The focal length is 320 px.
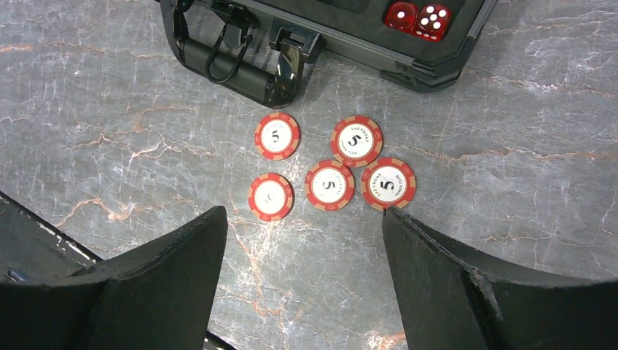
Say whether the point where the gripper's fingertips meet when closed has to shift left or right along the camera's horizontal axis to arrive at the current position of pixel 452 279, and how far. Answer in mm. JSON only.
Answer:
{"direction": "right", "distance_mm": 38}

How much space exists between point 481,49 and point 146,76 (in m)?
0.29

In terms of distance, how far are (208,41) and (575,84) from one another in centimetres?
28.7

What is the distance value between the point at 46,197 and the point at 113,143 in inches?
4.22

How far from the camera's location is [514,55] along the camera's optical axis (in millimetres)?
216

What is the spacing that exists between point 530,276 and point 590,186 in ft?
0.62

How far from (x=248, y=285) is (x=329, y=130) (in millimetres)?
145

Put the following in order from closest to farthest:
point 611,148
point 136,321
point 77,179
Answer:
point 136,321
point 611,148
point 77,179

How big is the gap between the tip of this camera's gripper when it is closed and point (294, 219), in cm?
10.8

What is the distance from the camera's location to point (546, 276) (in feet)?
0.22

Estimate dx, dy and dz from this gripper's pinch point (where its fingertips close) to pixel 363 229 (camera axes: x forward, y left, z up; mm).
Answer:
(90, -44, -24)

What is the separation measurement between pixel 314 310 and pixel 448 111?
0.595 feet

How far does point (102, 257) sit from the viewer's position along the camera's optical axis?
31.2 centimetres

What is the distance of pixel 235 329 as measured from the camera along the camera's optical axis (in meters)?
0.27

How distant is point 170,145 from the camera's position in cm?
29.5

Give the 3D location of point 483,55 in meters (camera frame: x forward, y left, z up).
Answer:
(0.222, -0.125, 0.085)

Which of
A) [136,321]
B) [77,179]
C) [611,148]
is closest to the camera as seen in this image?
[136,321]

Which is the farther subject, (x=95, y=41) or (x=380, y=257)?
(x=95, y=41)

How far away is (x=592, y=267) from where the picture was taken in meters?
0.20

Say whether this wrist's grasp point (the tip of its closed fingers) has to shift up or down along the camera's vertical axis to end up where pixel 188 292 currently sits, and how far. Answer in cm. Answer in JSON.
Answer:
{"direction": "down", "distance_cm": 2.0}

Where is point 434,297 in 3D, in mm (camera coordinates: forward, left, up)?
(89, -36, -35)

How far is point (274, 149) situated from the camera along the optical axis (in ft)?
0.86

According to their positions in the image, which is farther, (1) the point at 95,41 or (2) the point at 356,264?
(1) the point at 95,41

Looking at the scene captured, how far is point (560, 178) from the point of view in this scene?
0.672 ft

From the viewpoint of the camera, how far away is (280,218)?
256 millimetres

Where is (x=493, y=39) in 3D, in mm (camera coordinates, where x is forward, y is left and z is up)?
(221, -131, 96)
